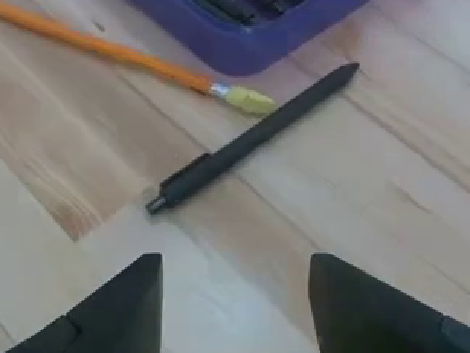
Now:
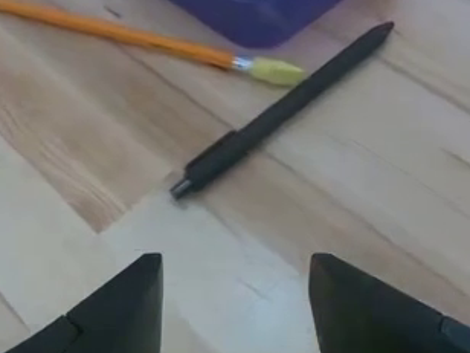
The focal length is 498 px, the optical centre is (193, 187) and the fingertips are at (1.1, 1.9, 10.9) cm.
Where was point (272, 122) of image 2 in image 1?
[244, 148]
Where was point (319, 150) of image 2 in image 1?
[284, 177]
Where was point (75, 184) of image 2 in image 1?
[54, 192]
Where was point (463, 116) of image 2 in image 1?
[412, 156]
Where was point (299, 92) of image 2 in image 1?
[270, 122]
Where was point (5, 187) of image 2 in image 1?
out of view
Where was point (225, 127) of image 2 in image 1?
[199, 149]
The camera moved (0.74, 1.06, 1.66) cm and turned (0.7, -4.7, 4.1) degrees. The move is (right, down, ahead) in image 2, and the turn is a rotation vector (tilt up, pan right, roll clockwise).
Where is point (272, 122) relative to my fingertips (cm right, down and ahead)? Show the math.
Same point in image 1: (244, 148)
Lens distortion: small
With the camera's turn undone = (244, 148) rotated by (-0.7, 4.7, -4.1) degrees = (283, 149)
Disparity in y = 149 - 122 = 27 px
Pixels from centre = 149 - 187 = -38 px
Depth = (focal length * move down - pixels from centre * move ahead) / disparity = (498 * 1.06 - (-38) * 1.66) / 27 = (527.88 - (-63.08)) / 27 = 590.96 / 27 = 21.9 cm
Right of the camera = (x - centre x) * depth / focal length = (272 - 193) * 21.9 / 498 = 3.5 cm
Down from the camera = (y - centre y) * depth / focal length = (122 - 187) * 21.9 / 498 = -2.9 cm
From the fingertips = (right, down, depth) - fingertips = (3.5, -2.9, 21.9) - (1.1, 1.9, 10.9) = (2.4, -4.8, 11.0) cm
Would closing now pinch that exact spot? no
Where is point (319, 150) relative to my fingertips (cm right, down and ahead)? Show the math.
Same point in image 1: (284, 177)
Lens distortion: small
With the camera's turn undone = (284, 177) rotated by (-0.7, 4.7, -4.1) degrees = (326, 175)
Disparity in y = 175 - 150 = 25 px
Pixels from centre = 175 - 187 = -12 px
Depth = (focal length * move down - pixels from centre * move ahead) / disparity = (498 * 1.06 - (-12) * 1.66) / 25 = (527.88 - (-19.92)) / 25 = 547.8 / 25 = 21.9 cm
Right of the camera = (x - centre x) * depth / focal length = (319 - 193) * 21.9 / 498 = 5.5 cm
Down from the camera = (y - centre y) * depth / focal length = (150 - 187) * 21.9 / 498 = -1.6 cm
From the fingertips = (right, down, depth) - fingertips = (5.5, -1.6, 21.9) - (1.1, 1.9, 10.9) = (4.4, -3.5, 11.0) cm
Would closing now pinch that exact spot? no
